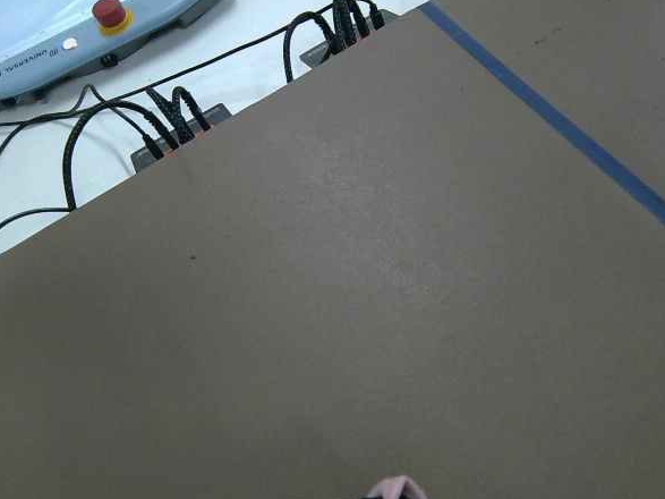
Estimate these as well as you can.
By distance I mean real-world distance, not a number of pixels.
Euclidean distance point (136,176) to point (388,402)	21.2 centimetres
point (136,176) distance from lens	33.6 centimetres
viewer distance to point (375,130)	31.9 centimetres
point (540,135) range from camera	29.6 centimetres
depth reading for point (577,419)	22.6 centimetres
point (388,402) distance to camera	24.4 centimetres
